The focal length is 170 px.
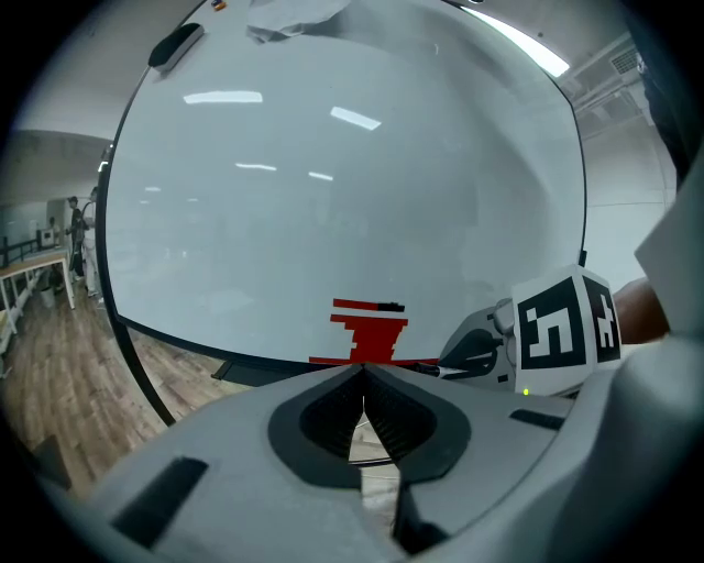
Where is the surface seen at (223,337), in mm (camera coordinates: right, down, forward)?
(-189, 82, 196)

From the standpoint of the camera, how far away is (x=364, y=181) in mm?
169

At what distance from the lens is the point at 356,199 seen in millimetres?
173

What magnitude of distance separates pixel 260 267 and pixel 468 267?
27.4 cm

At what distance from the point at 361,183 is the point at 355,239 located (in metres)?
0.06

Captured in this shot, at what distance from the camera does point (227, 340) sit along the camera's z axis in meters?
0.20

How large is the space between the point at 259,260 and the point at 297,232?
2.23 inches

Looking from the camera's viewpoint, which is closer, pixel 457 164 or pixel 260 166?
pixel 260 166

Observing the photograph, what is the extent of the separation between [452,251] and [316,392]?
0.719 ft

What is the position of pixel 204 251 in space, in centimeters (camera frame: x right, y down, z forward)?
(-19.0, -3.7, 16.5)

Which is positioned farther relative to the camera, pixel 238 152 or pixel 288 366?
pixel 288 366

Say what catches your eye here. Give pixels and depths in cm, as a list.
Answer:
- red drawing (369, 331): 21.8 cm

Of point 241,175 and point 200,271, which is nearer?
point 241,175

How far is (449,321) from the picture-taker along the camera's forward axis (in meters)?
0.23

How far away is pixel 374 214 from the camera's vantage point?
180mm

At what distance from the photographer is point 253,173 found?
15.1cm

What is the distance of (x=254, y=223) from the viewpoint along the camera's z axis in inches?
6.57

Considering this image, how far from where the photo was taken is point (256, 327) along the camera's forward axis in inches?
7.81
